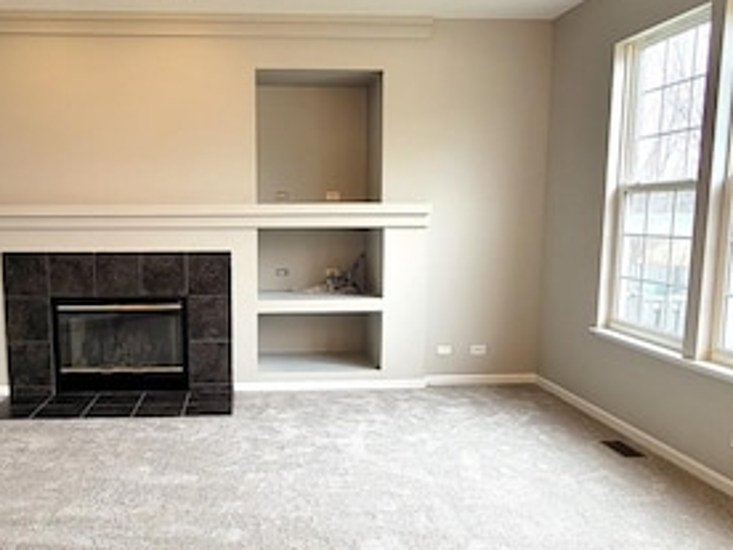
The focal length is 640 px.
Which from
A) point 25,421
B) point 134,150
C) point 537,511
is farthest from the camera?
point 134,150

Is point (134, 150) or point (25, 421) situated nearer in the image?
point (25, 421)

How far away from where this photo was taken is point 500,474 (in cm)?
337

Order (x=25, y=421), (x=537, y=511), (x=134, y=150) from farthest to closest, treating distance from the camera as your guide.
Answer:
(x=134, y=150), (x=25, y=421), (x=537, y=511)

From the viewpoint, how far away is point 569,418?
4369mm

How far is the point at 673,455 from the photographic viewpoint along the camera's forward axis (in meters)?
3.67

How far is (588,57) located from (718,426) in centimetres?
255

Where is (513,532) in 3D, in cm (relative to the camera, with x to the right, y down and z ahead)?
(59, 108, 274)

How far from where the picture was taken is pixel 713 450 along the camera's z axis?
11.2ft

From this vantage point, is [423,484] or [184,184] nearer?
[423,484]

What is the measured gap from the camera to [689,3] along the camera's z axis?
3.66m

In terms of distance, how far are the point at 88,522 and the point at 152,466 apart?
65 cm

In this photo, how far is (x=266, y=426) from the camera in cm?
396

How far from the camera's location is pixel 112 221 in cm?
441

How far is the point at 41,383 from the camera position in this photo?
4.46 metres

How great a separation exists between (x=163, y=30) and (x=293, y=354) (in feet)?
8.85

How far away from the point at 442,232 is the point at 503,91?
1.13 metres

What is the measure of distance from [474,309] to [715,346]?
1.88 metres

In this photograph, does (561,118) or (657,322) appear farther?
(561,118)

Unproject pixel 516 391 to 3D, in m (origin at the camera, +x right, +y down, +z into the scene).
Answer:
(1.08, 0.89, 4.99)

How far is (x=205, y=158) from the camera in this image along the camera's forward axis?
4694 mm

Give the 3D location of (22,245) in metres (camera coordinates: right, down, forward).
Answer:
(-2.49, -0.21, 4.34)

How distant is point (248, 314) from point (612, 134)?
2.73 m
